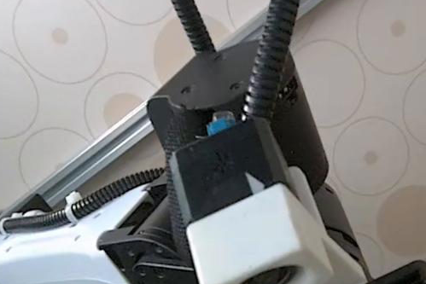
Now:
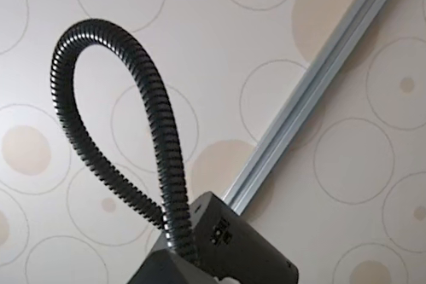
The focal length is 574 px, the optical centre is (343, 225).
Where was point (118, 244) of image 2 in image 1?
[58, 80]
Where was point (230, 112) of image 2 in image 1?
out of view
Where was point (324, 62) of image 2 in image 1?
out of view
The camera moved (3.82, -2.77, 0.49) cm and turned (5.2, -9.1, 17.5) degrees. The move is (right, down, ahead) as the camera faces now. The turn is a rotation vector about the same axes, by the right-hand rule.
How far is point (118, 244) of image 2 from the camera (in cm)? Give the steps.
Match in image 1: (58, 80)
Lens distortion: small, but non-square pixels can throw off triangulation
Estimated depth ≈ 74.7 cm
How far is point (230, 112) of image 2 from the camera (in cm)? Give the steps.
Match in image 1: out of view, so can't triangulate
Estimated depth ≈ 71.0 cm
